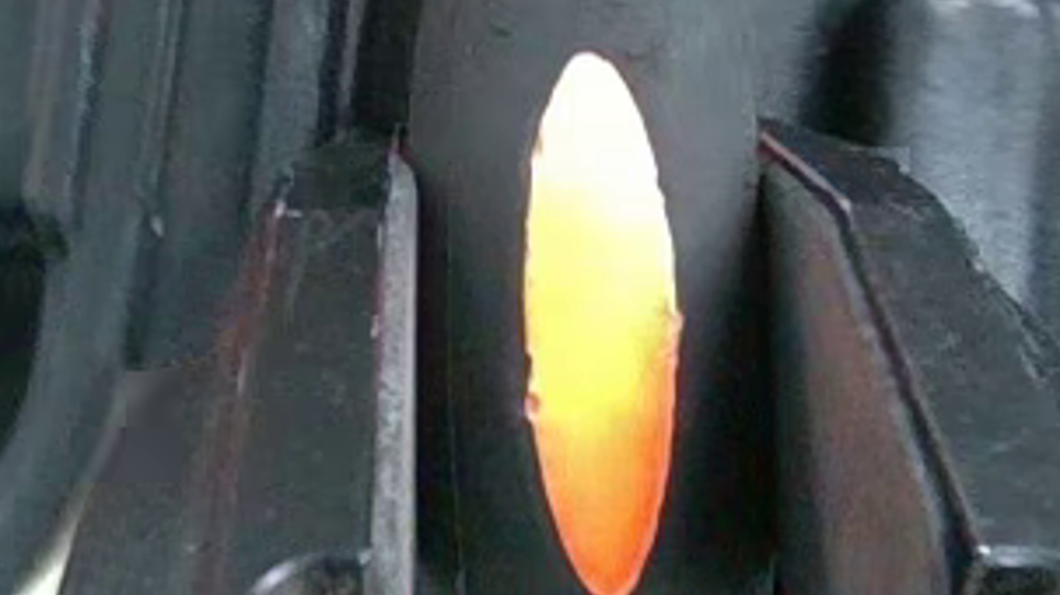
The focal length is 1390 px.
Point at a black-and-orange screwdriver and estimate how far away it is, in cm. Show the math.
Location: (585, 267)
Edges: (418, 40), (747, 32)
Size in pixels = sqrt((747 - 418)^2 + (40 - 32)^2) = 329 px
Real size: about 2.0 cm
Distance = focal length * real size / size in pixels = 1390 * 2.0 / 329 = 8.4 cm
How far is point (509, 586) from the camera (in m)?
0.081
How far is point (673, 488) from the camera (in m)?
0.078
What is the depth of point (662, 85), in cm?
8.0
